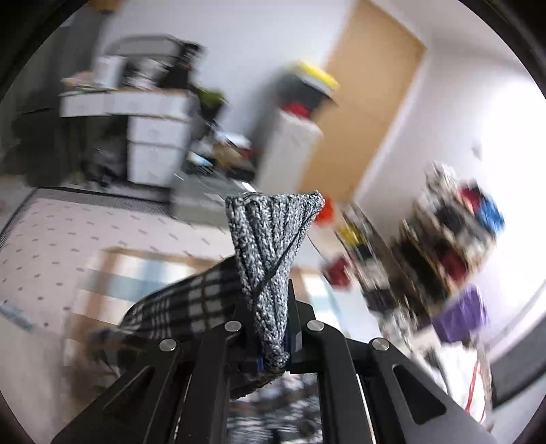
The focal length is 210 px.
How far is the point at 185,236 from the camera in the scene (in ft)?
3.526

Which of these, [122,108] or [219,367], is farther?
[122,108]

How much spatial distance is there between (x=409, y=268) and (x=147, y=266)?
4.888 feet

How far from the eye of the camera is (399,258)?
1.324 m

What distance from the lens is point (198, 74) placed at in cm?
115.0

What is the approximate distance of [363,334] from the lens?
96.4cm

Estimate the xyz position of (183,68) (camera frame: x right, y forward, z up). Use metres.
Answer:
(-0.503, 0.830, 0.916)

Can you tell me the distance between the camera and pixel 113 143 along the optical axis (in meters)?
1.055

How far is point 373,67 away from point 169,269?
2.083 m

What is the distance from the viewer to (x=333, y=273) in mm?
1200

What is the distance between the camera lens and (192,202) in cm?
110.0

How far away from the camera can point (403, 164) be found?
156.2 cm

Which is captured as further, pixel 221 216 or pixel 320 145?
pixel 320 145

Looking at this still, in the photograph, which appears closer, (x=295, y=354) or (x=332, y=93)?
(x=295, y=354)

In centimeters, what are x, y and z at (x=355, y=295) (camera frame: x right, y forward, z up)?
(49.9, 117.2, -38.7)

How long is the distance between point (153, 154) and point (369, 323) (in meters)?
1.641

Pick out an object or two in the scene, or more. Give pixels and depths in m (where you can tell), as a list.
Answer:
- dotted rug (68,239)
- tall white cabinet (290,147): 1.235 m
- cluttered shelf (450,239): 0.915 m
- wooden door (362,102): 1.501 m

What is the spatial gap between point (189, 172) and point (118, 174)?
2.185 ft
